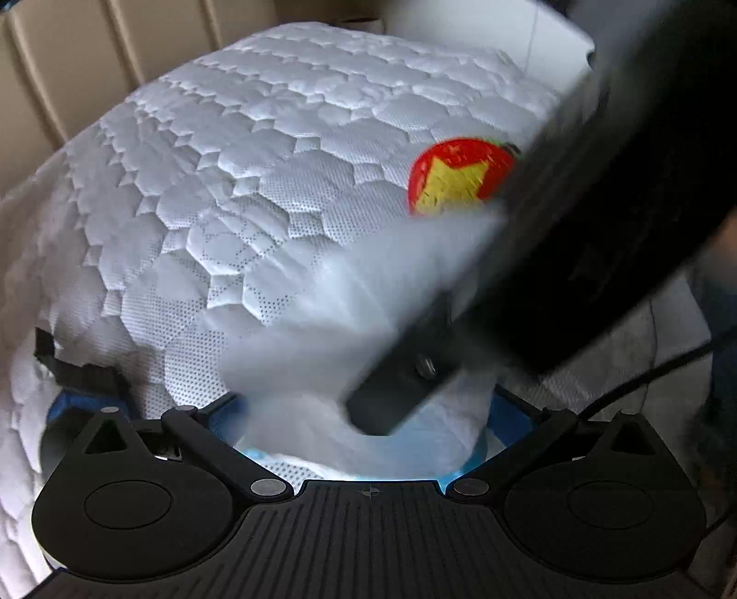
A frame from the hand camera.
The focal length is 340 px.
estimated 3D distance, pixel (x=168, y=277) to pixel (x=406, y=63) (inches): 15.5
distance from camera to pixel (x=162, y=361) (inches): 7.2
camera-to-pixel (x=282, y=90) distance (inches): 13.7
